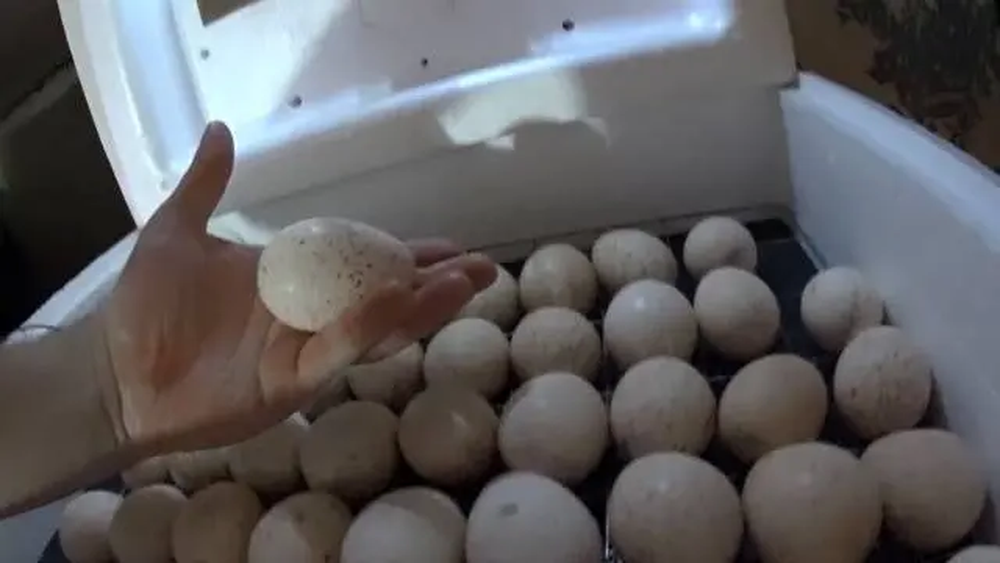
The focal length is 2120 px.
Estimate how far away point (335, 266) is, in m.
0.872
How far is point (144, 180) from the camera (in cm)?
108.2
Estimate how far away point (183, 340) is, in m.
0.873
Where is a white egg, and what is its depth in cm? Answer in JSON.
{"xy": [327, 269], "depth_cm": 87.0}
